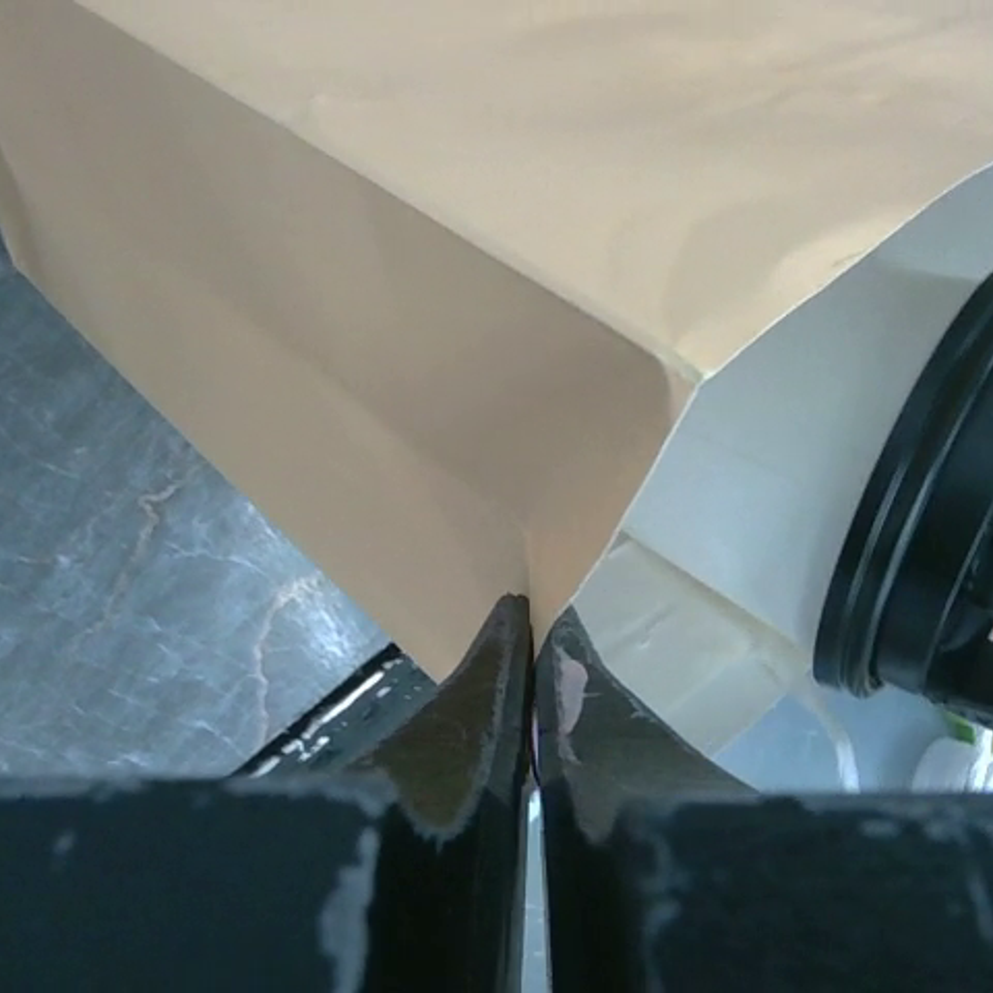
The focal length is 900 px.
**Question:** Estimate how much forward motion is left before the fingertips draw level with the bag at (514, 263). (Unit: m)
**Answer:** 0.010 meters

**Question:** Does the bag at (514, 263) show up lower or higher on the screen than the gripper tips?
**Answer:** higher

